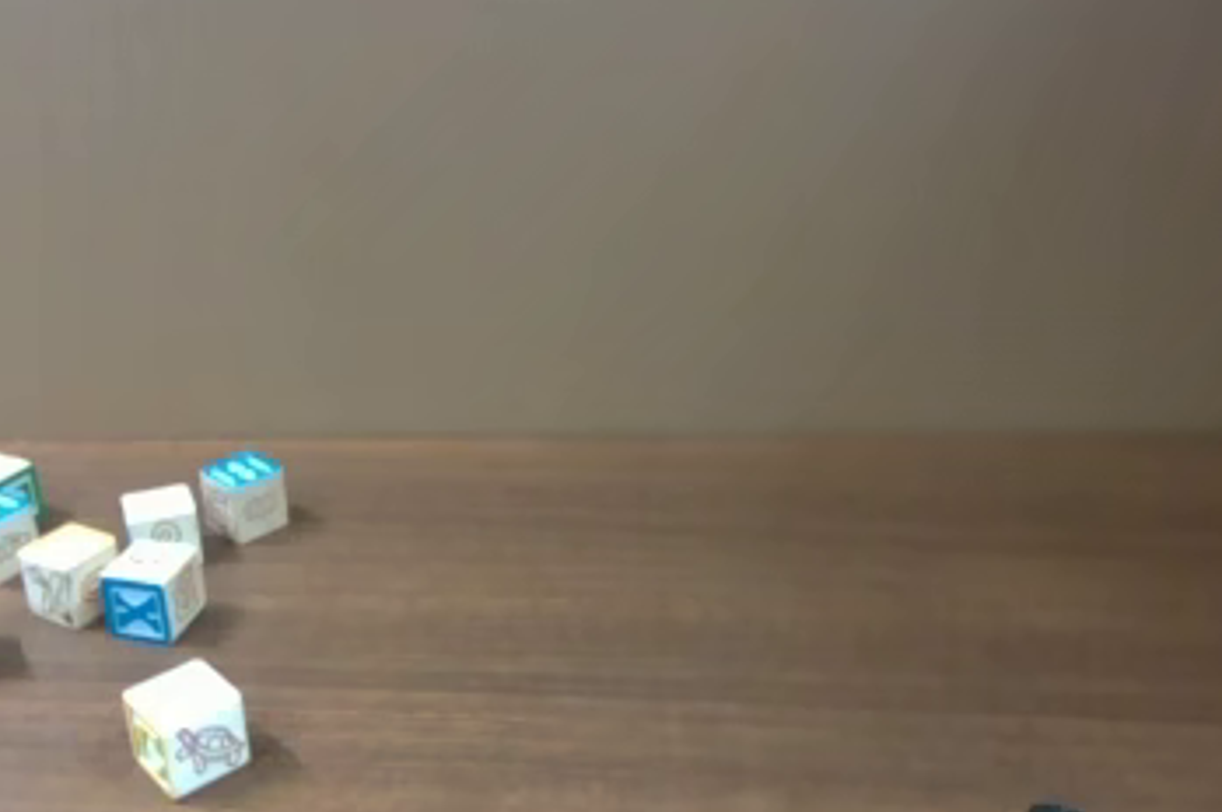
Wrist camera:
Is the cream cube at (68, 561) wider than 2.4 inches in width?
Nope
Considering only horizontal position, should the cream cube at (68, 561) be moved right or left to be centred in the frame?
Right
